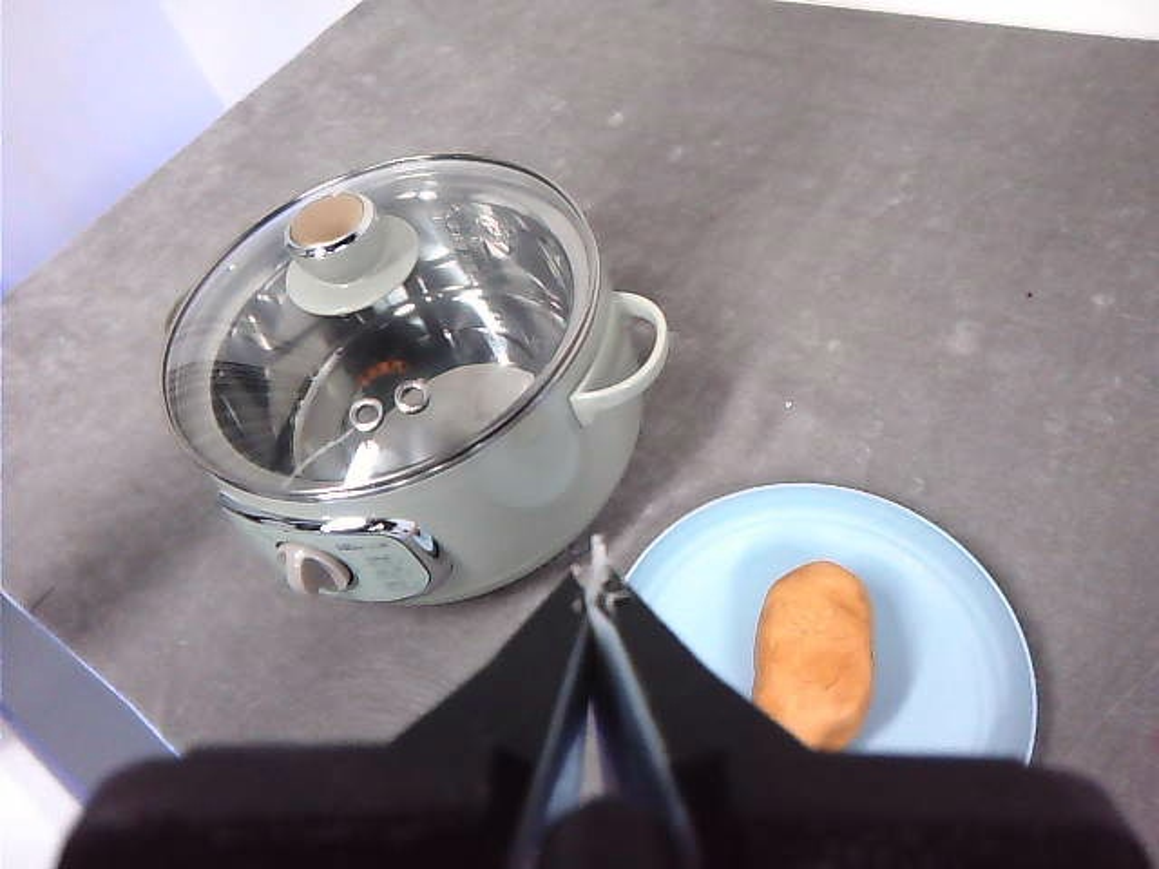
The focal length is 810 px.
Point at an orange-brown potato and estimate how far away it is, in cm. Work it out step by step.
Location: (815, 632)
Edges: (756, 656), (871, 656)
Size in pixels = 871 - 756 = 115 px
True size ≈ 4.9 cm
Distance from the camera = focal length × true size / size in pixels = 810 × 4.9 / 115 = 34.5 cm
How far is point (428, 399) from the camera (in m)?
0.54
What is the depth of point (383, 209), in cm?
49.9
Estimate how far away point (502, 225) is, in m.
0.49
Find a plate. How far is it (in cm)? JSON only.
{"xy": [955, 692], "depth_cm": 38.6}
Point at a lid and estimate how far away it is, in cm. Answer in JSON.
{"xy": [404, 306], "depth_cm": 53.2}
